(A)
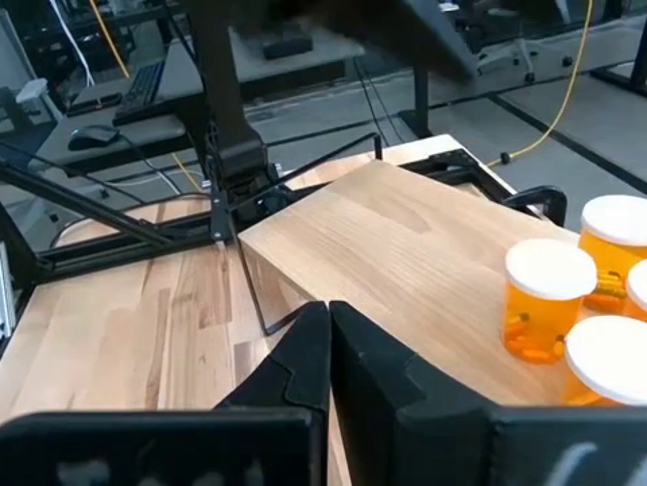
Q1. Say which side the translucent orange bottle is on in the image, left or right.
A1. right

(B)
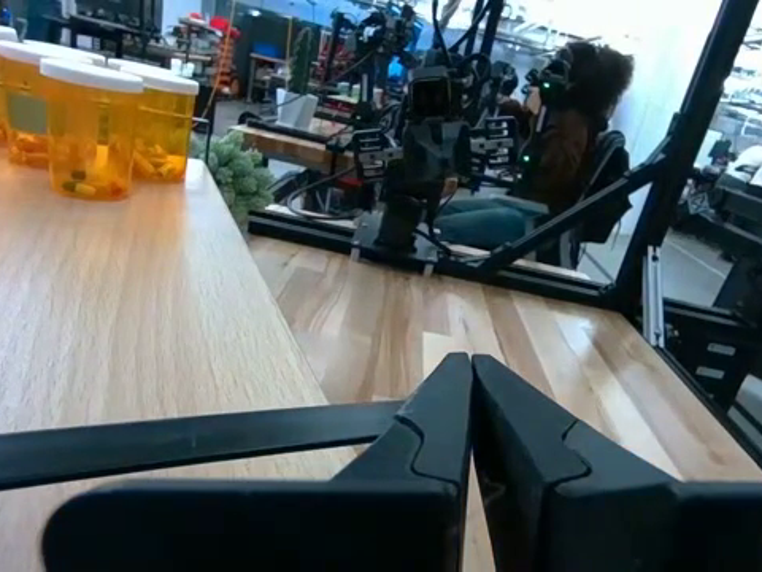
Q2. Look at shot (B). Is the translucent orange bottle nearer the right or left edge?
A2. left

